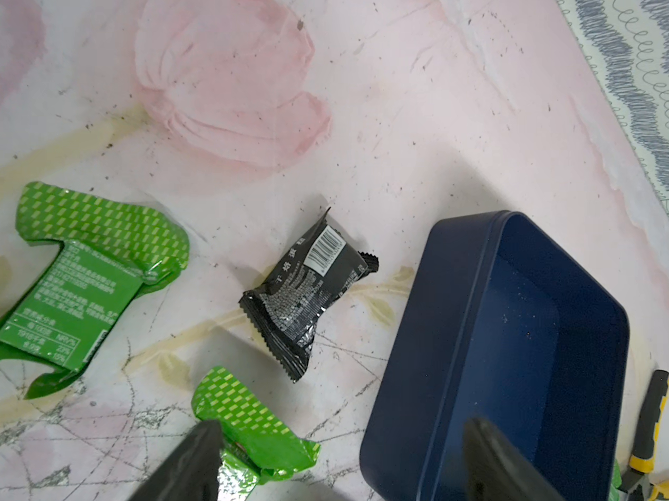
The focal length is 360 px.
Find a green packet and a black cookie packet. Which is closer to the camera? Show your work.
Green packet: at (225, 401), depth ≈ 16.5 cm
Black cookie packet: at (320, 265), depth ≈ 19.1 cm
Compare the depths: 16.5 < 19.1
Answer: green packet
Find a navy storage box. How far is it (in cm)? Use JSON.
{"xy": [510, 349], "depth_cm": 30.5}
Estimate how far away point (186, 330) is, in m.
0.179
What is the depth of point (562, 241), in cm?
36.2
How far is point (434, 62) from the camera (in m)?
0.282
